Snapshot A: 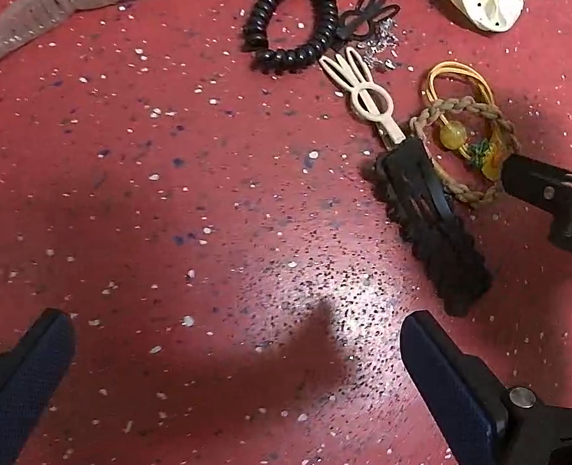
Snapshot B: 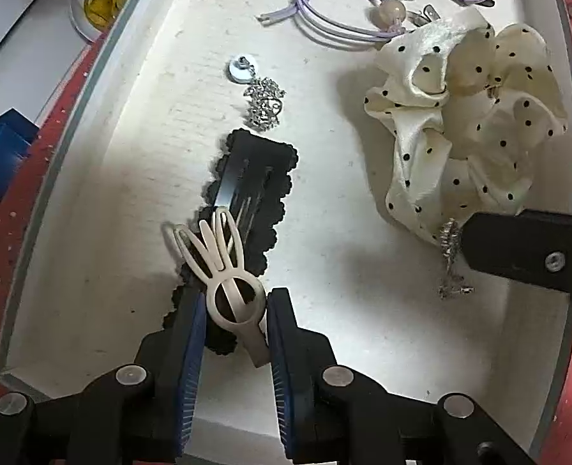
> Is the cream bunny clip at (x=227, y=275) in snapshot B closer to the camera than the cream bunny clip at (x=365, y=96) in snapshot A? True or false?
true
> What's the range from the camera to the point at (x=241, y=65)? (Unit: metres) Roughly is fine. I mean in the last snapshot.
0.15
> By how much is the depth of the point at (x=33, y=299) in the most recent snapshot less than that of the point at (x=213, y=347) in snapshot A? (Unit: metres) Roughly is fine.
0.03
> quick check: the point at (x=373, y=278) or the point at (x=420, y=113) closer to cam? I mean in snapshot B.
point at (x=420, y=113)
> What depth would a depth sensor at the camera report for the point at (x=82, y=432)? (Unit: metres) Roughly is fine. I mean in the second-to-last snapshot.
0.13
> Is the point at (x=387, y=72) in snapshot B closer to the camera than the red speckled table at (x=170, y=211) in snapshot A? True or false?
true
